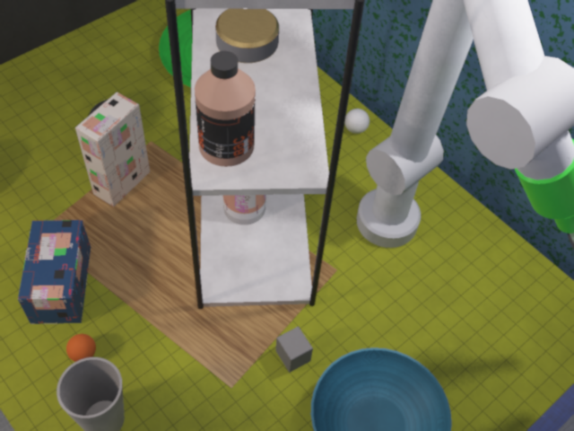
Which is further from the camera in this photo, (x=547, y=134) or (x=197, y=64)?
(x=197, y=64)

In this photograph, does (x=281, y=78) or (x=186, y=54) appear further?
(x=186, y=54)

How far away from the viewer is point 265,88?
963 mm

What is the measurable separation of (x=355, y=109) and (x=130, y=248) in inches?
17.78

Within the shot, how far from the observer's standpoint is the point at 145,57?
1394 millimetres

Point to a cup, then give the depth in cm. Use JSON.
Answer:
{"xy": [92, 394], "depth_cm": 98.3}

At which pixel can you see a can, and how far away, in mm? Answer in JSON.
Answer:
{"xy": [247, 33], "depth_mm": 970}

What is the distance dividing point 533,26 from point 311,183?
0.30 meters

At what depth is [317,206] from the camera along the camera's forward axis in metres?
1.21

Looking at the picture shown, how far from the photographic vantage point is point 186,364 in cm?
104.4

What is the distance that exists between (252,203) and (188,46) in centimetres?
43.7

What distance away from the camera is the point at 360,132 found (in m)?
1.29

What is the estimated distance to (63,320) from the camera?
41.73 inches

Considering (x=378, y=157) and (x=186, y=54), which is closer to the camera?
(x=378, y=157)

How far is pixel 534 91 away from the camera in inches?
25.84

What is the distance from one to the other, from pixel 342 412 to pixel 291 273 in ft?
0.73

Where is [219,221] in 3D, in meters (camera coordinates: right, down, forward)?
(-0.107, 0.009, 1.171)

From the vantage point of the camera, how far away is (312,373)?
104.5 centimetres

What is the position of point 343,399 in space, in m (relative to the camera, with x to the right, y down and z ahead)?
(0.078, 0.252, 1.017)
